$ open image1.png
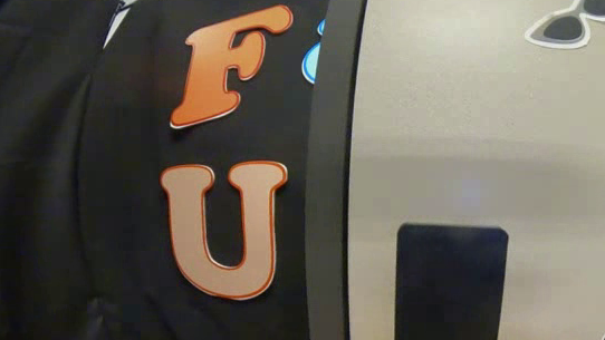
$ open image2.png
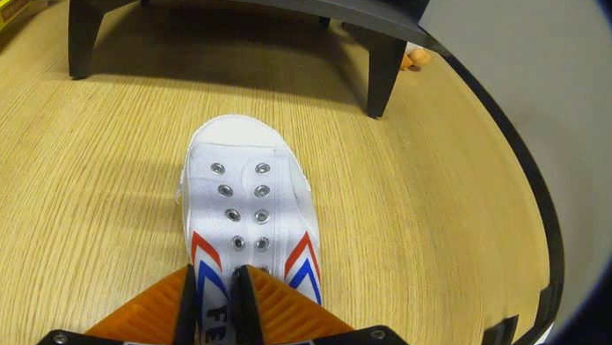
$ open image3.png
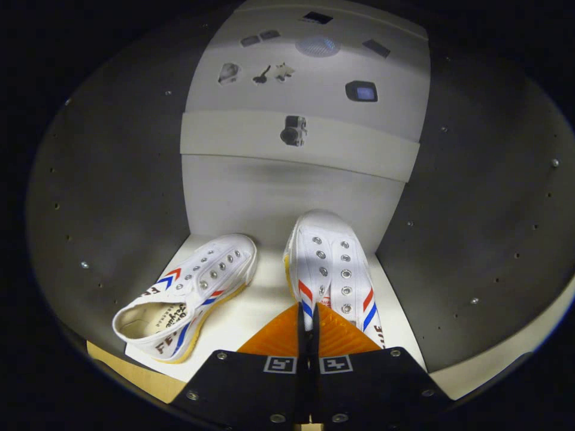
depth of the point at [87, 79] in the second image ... 20.4 cm
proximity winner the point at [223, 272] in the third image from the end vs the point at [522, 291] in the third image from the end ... The point at [522, 291] in the third image from the end
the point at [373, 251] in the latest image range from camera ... 34.0 cm
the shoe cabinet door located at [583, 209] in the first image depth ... 9.3 cm
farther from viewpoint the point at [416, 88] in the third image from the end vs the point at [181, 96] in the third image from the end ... The point at [181, 96] in the third image from the end
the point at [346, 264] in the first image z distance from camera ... 12.0 cm
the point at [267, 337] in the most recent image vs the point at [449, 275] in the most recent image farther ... The point at [449, 275] in the most recent image
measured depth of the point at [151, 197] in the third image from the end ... 81.6 cm
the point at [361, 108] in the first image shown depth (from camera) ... 12.4 cm
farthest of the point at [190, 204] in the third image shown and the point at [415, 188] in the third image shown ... The point at [190, 204] in the third image shown
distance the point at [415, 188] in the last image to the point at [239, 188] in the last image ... 25.8 cm
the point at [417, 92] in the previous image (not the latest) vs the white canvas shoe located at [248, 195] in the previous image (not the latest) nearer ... The white canvas shoe located at [248, 195] in the previous image (not the latest)
